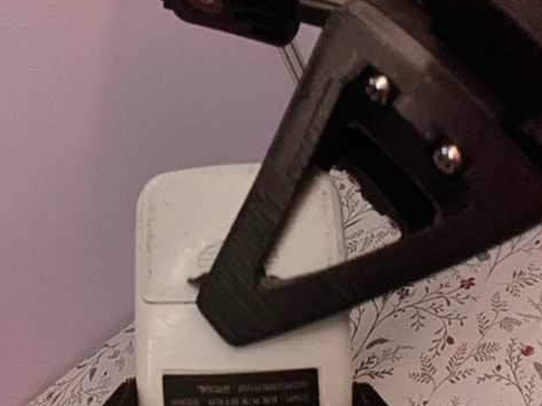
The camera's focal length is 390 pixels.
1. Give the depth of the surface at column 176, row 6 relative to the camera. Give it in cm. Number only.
13.2
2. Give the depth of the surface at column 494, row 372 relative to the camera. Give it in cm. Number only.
28.4
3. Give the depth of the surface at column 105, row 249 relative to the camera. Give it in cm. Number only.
60.5
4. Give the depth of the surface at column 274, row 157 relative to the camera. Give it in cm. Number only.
8.9
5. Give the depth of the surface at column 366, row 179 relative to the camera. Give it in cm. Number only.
11.4
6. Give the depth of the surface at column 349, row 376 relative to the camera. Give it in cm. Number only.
8.5
